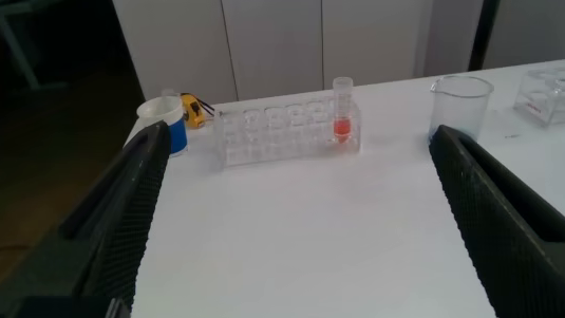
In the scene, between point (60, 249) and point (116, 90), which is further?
point (116, 90)

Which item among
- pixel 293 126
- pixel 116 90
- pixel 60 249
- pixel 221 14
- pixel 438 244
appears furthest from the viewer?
pixel 116 90

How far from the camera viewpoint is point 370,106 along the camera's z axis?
694 millimetres

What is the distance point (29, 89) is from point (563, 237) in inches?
149.24

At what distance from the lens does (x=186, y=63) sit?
1.34 m

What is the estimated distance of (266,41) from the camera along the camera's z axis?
1417 mm

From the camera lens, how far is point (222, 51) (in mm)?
1407

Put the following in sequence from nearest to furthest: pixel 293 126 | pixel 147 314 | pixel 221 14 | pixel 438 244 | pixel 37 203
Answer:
pixel 147 314, pixel 438 244, pixel 293 126, pixel 221 14, pixel 37 203

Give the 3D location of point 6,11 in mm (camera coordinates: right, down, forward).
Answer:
(-2377, -1275, 2775)

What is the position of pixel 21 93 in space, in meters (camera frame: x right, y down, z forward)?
(-2.335, -0.586, 2.915)

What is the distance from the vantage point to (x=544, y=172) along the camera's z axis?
503 mm

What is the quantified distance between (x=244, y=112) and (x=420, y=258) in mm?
353

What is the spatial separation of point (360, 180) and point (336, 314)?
8.54 inches

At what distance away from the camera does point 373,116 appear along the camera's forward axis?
0.66m

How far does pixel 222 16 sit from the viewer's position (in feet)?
4.36

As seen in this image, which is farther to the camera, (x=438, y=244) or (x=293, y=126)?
(x=293, y=126)

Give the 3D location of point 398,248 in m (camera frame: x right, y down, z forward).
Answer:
(0.138, 0.107, 0.417)

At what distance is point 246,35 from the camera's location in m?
1.39

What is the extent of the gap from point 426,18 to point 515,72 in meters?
0.50

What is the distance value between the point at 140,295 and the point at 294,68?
125.5cm

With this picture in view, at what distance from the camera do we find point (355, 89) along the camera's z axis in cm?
75.5

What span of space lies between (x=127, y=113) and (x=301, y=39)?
5.214ft
